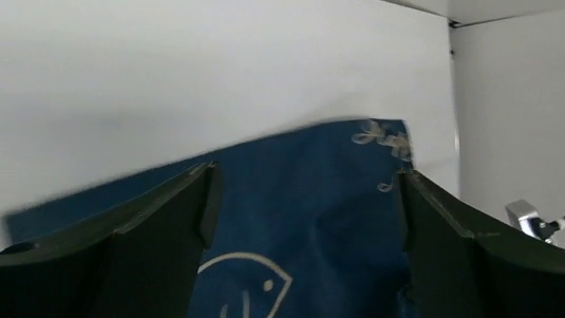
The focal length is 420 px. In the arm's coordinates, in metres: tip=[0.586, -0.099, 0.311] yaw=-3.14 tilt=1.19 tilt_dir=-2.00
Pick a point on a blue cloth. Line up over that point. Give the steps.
Blue cloth: pixel (298, 299)
Spot straight below the gripper: (73, 176)
Offset right in the picture ~ 0.268 m
Offset up in the picture ~ -0.150 m
Picture right, in the arm's axes = (cos(yaw), sin(yaw)) = (cos(-3.14), sin(-3.14)) = (-1.000, -0.002)
Picture up, in the arm's axes = (-sin(yaw), cos(yaw)) = (0.002, -1.000)
Move = offset right * picture right + offset up * picture up = 0.268 * (-1.000, -0.002) + (-0.150) * (0.002, -1.000) = (-0.268, 0.149) m
Goal = tip + move = (0.586, -0.099) + (-0.268, 0.149) = (0.318, 0.050) m
Length of the move = sqrt((-0.268)**2 + 0.149**2) = 0.307 m
Lined up already (within 0.02 m)? 0.307 >= 0.02, so no
